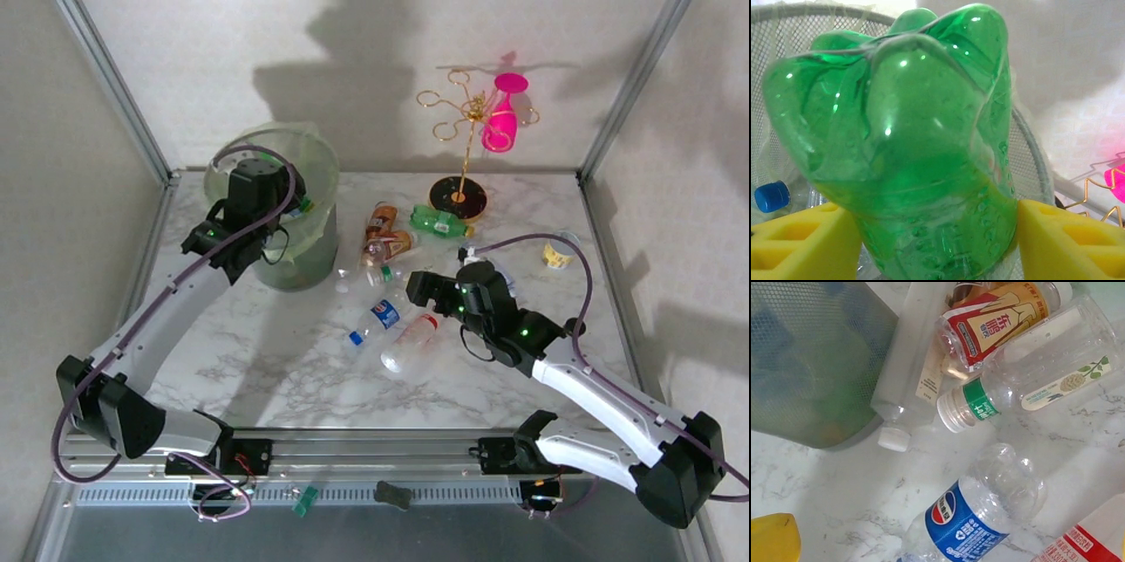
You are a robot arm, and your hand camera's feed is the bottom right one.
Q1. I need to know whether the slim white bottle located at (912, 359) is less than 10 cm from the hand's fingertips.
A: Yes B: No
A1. B: No

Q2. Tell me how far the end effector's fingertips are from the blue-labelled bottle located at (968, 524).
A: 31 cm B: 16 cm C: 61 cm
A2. B: 16 cm

